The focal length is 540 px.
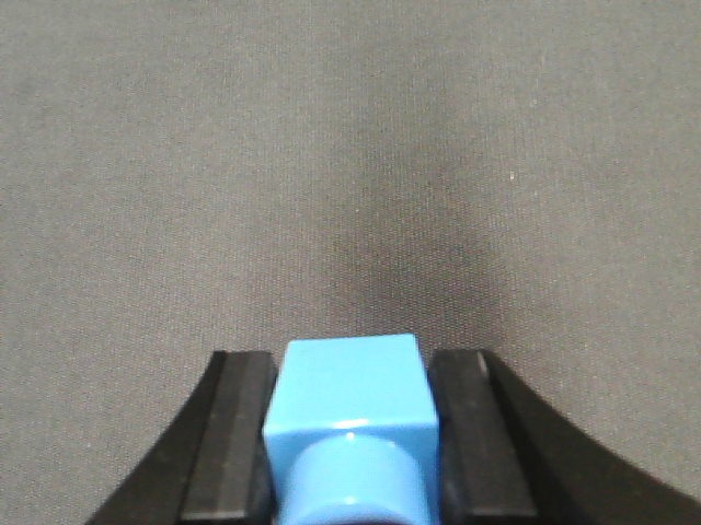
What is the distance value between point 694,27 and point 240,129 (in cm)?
28.9

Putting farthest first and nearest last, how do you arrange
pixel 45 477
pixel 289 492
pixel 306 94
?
pixel 306 94 → pixel 45 477 → pixel 289 492

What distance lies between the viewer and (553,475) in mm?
69

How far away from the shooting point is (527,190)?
314 mm

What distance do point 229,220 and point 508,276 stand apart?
166mm

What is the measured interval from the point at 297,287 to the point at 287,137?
97 mm

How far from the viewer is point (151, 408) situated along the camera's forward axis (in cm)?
29.9

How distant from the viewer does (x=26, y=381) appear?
0.309 metres

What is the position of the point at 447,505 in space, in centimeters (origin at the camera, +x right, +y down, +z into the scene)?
(1.4, 3.9, 8.1)

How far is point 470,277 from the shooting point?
0.303 metres

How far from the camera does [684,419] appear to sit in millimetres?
272

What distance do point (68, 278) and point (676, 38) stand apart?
1.301 ft

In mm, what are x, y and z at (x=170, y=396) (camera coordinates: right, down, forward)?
(-99, 84, 299)

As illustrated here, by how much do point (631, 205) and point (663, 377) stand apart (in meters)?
0.095

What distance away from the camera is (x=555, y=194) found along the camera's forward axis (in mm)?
312

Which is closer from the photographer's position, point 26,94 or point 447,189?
point 447,189

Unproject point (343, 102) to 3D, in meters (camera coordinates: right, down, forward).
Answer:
(-0.004, -0.090, 0.342)

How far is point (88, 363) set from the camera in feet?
1.015

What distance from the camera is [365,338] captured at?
10.9 cm

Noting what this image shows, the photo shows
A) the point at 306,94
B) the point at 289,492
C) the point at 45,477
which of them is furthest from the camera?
the point at 306,94

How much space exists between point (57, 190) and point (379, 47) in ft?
0.734

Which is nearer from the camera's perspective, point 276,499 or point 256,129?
point 276,499

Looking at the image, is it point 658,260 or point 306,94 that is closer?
point 658,260
